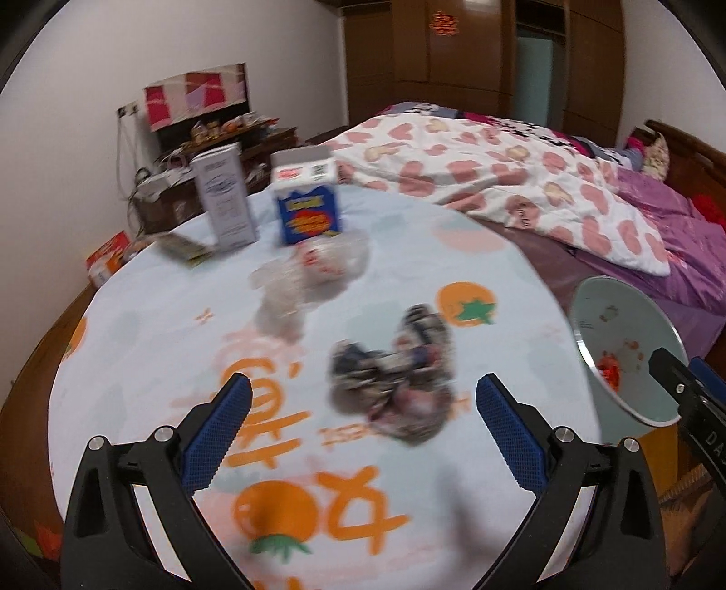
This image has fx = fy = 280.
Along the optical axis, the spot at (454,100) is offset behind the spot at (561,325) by 220 centimeters.
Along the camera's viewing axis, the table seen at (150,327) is 24 centimeters out.
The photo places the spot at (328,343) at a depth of 22 centimeters.
